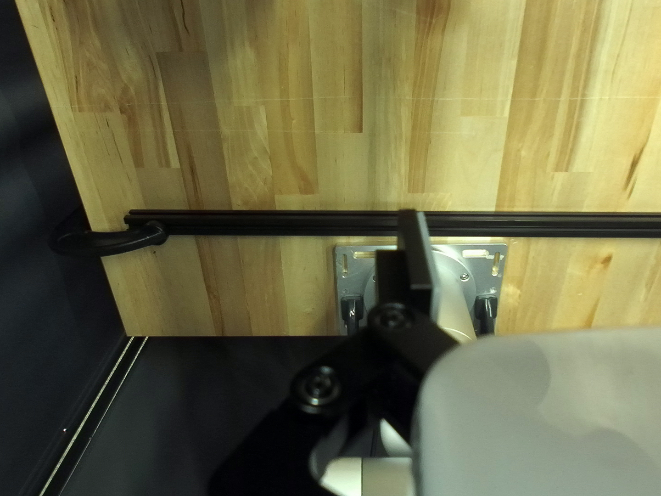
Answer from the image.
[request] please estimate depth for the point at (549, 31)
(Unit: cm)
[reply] Close to 40.4 centimeters.
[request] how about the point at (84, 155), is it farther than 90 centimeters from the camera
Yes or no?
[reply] no
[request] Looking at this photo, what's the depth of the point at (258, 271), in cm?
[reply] 55.8 centimeters or so.
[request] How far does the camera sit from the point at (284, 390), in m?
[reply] I'd estimate 0.851 meters.
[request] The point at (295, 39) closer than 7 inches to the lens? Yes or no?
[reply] no
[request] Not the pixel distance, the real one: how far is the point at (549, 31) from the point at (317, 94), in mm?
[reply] I get 210 millimeters.
